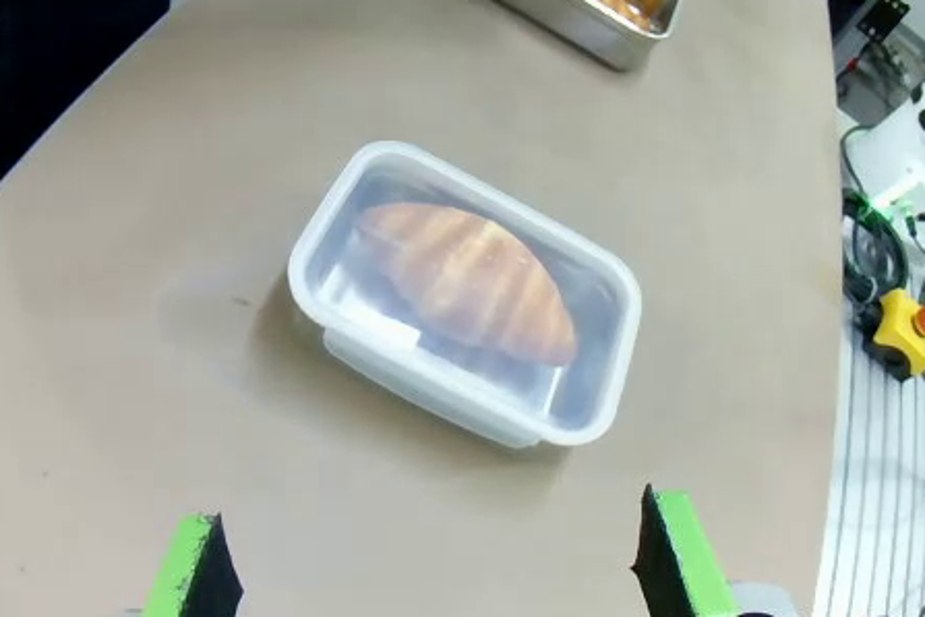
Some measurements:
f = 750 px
Prompt: Is the breadth of the croissant near (456,268) smaller than 4.9 centimetres?
(A) Yes (B) No
Response: (B) No

Prompt: If you measured the croissant near (456,268) with a tape, what would you get along its longest side?
(A) 1.9 centimetres (B) 13.8 centimetres (C) 7.2 centimetres (D) 3.7 centimetres
Response: (B) 13.8 centimetres

Prompt: what is distance of the croissant near (456,268) to the camera
(A) 42.1 centimetres (B) 20.8 centimetres (C) 29.6 centimetres
Response: (A) 42.1 centimetres

Prompt: Can you tell how far the container near (497,326) is from the camera?
(A) 10.1 centimetres (B) 20.7 centimetres (C) 42.3 centimetres
Response: (C) 42.3 centimetres

